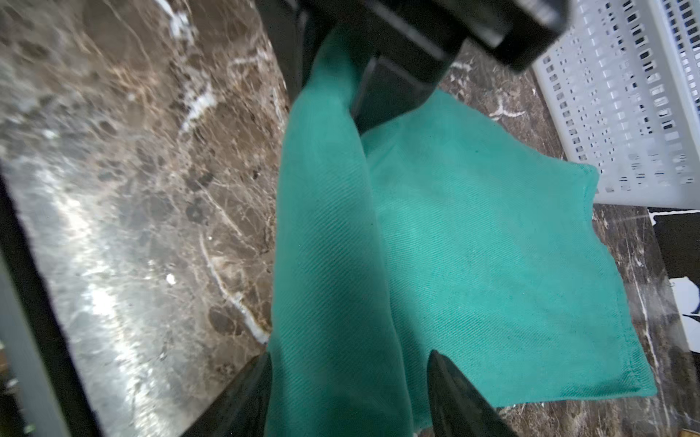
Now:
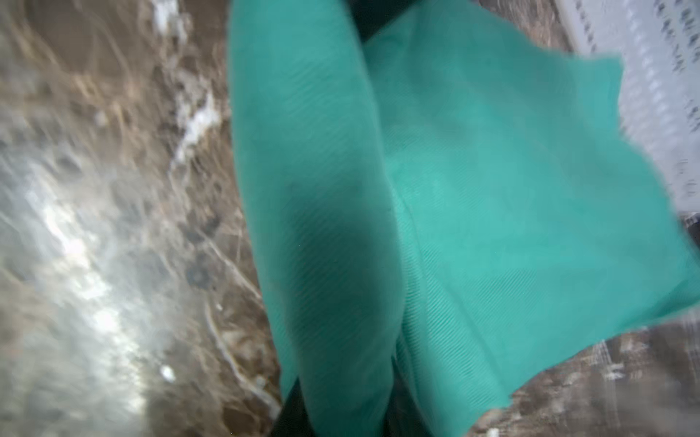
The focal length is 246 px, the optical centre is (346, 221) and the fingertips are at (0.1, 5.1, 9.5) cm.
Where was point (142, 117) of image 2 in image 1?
[159, 97]
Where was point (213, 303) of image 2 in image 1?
[206, 235]
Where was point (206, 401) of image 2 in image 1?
[197, 303]
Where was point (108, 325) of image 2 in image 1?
[130, 239]
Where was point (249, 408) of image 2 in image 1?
[229, 313]
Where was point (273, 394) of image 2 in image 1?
[248, 307]
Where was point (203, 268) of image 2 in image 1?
[199, 208]
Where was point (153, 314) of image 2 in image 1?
[161, 236]
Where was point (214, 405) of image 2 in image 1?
[203, 307]
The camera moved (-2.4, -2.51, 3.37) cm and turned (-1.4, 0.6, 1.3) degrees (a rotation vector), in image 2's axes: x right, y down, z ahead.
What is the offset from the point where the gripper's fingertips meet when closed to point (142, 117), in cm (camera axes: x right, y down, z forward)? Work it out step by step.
Same point in image 1: (159, 97)
Lens distortion: small, but non-square pixels can throw off triangulation
Depth by eye ≈ 9.3 cm
Right of the camera ≈ -7.8 cm
Down from the camera ≈ -3.7 cm
From the fingertips = (right, down, depth) - fingertips = (-7.8, -3.7, 9.3) - (0.1, 5.1, 9.5) = (-7.9, -8.8, -0.2) cm
Would closing now pinch that exact spot? no
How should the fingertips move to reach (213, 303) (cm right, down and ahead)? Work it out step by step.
Same point in image 1: (206, 235)
Lens distortion: small
Without the rotation = (206, 235) rotated by (1.4, -0.6, -1.3) degrees = (203, 232)
Shift in y = 232 - 303 = -71 px
Pixels from centre = 232 - 221 = 11 px
Depth = (focal length * move down - pixels from centre * move ahead) / shift = (246 * (-2.51) - 11 * 3.37) / (-71) = (-617.46 - 37.07) / (-71) = -654.53 / (-71) = 9.2 cm
Right of the camera ≈ -5.0 cm
Down from the camera ≈ 2.9 cm
From the fingertips = (right, down, depth) - fingertips = (-5.0, 2.9, 9.2) - (0.1, 5.1, 9.5) = (-5.1, -2.2, -0.3) cm
Would closing now pinch that exact spot? no
